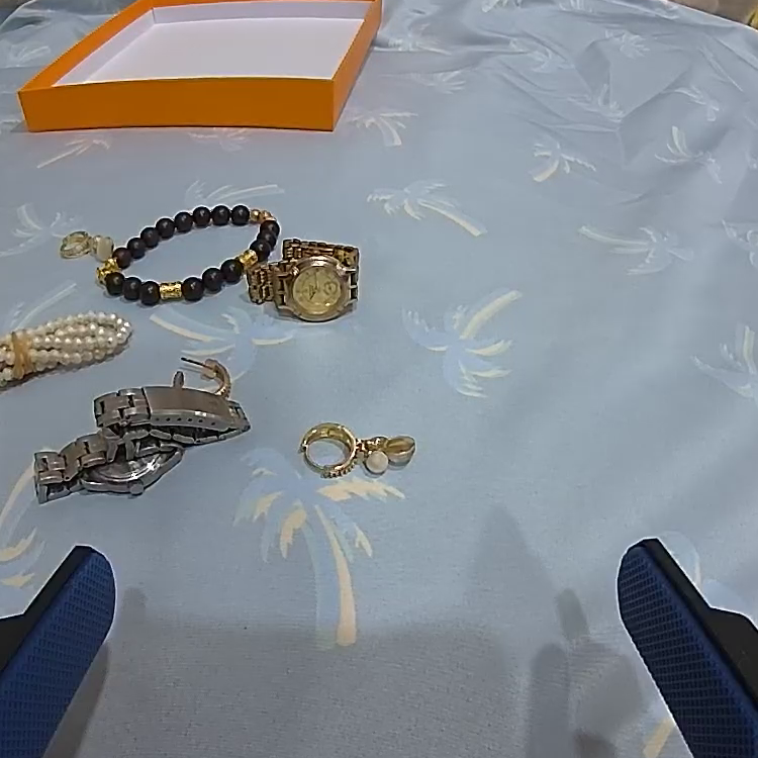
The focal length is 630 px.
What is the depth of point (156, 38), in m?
0.445
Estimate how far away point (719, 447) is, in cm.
17.3
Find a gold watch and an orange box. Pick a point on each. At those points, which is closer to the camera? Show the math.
Gold watch: at (310, 281), depth ≈ 20.4 cm
Orange box: at (209, 58), depth ≈ 40.7 cm
Comparison: 20.4 < 40.7
Closer to the camera: gold watch
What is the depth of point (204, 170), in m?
0.290
